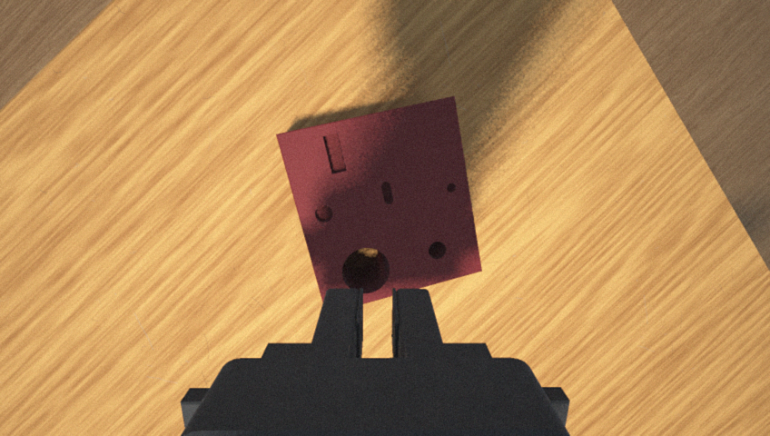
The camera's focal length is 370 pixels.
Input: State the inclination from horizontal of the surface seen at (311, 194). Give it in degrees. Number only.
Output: 0
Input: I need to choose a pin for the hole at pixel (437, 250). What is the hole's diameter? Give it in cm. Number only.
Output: 1
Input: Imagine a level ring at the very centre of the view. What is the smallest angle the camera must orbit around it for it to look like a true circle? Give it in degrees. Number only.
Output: 16
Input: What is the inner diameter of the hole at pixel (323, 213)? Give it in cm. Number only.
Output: 1
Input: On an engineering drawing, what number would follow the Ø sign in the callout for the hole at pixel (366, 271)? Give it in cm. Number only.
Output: 3
